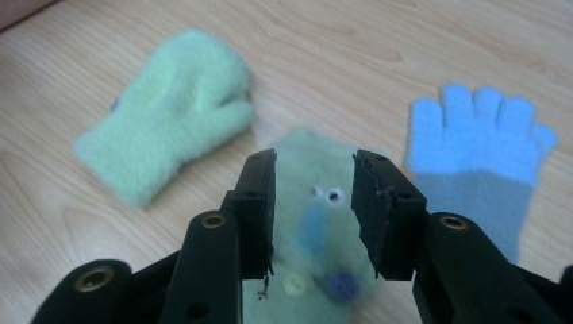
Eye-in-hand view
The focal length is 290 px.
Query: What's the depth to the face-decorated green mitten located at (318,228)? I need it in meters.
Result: Estimated at 0.141 m.
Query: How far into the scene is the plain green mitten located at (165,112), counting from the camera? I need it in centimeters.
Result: 16.8 cm from the camera.
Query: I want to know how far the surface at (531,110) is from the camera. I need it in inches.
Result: I'd say 7.5 in.
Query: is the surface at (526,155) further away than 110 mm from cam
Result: yep
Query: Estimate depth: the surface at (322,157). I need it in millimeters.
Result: Maybe 158 mm.
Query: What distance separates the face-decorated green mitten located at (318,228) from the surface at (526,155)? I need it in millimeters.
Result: The distance is about 137 mm.
